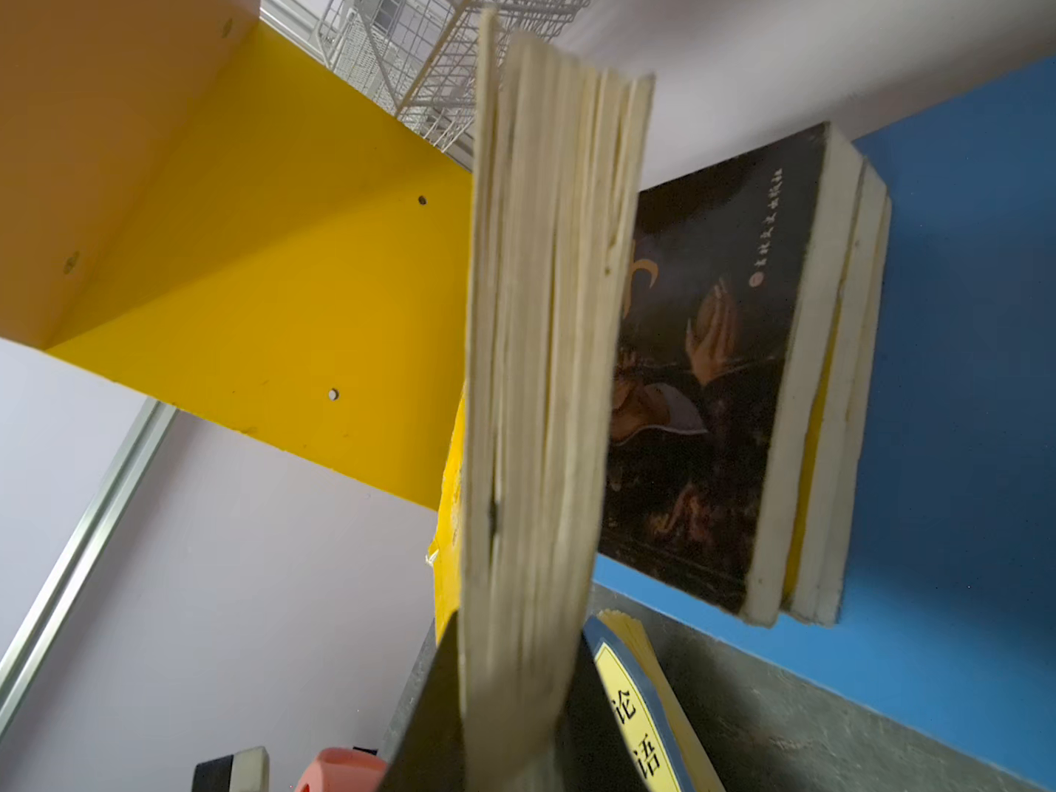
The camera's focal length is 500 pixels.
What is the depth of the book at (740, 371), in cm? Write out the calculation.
Actual size ~ 14.3 cm
Opposite edges: (718, 605), (762, 149)
Apparent size = sqrt((762 - 718)**2 + (605 - 149)**2) = 458 px
Distance from the camera = focal length * actual size / apparent size = 500 * 14.3 / 458 = 15.6 cm
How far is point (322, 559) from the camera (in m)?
0.61
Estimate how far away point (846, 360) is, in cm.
15.5
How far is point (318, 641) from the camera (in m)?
0.61
